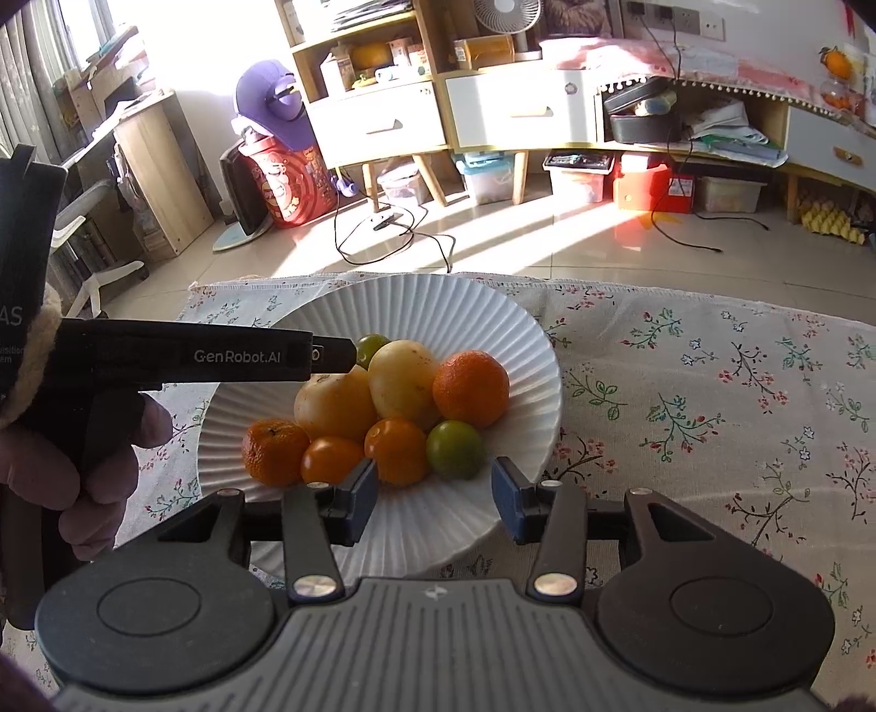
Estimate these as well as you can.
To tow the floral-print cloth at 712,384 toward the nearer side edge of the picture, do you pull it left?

no

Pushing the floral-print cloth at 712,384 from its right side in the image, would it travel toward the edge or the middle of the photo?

the middle

